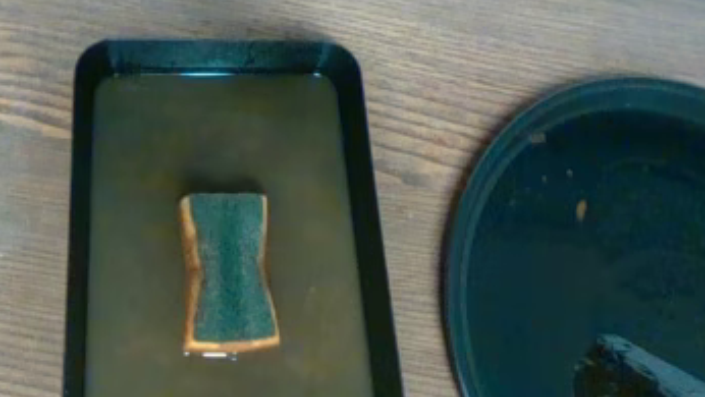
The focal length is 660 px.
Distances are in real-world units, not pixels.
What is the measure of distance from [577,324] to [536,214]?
7.7cm

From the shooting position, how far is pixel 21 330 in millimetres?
382

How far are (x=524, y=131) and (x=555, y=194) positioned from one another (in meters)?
0.050

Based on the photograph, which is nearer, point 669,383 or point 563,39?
point 669,383

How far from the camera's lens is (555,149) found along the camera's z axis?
50.5cm

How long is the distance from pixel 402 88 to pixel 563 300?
0.602 ft

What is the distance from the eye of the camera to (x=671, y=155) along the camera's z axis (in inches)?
20.85

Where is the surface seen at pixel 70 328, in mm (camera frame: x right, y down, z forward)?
(-159, 74, 365)

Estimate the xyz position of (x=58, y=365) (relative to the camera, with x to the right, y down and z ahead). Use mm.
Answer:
(-173, 99, 382)

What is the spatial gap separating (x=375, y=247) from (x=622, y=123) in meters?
0.233

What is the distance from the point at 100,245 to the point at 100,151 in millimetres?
63

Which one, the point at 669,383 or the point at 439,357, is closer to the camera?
the point at 669,383

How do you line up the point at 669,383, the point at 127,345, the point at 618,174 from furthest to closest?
the point at 618,174 > the point at 127,345 > the point at 669,383

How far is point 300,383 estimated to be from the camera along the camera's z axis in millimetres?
412

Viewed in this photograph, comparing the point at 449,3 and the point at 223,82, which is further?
the point at 449,3

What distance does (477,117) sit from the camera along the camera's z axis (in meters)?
0.504

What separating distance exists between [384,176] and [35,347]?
250mm

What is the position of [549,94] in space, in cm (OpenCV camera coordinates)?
(15.0, -8.1, 52.5)

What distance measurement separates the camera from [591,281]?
19.00 inches

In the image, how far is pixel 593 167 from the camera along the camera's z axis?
1.670ft

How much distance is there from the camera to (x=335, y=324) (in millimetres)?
427

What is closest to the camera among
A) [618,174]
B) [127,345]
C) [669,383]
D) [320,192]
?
[669,383]

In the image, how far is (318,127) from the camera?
464 millimetres
